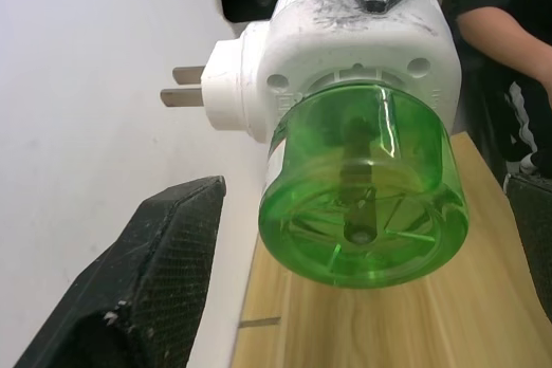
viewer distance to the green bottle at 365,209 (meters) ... 0.090
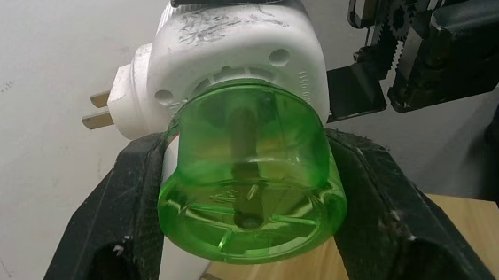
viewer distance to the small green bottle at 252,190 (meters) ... 0.068
